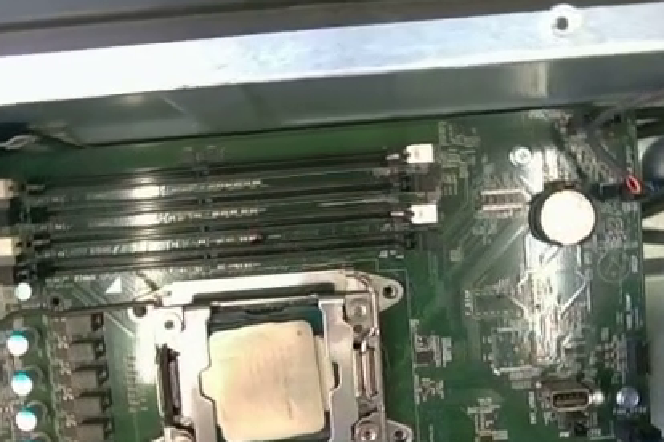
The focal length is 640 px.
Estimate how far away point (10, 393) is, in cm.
24.2
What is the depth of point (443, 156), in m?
0.24
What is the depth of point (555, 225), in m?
0.23
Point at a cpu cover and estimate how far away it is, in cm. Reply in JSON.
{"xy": [374, 357], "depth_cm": 23.5}
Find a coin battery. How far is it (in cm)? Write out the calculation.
Position in the image: (563, 215)
Edges: (530, 216), (597, 216)
Size in the image = 597 − 530 = 67 px
Physical size ≈ 2.4 cm
Depth = focal length × physical size / size in the image = 640 × 2.4 / 67 = 22.9 cm
